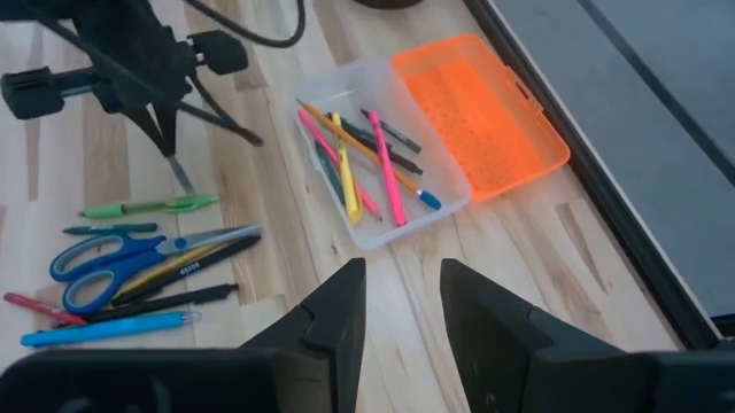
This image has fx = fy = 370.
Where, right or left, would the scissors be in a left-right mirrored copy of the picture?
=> right
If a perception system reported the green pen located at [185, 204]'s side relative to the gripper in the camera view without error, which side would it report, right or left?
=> left
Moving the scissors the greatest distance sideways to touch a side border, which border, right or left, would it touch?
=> right
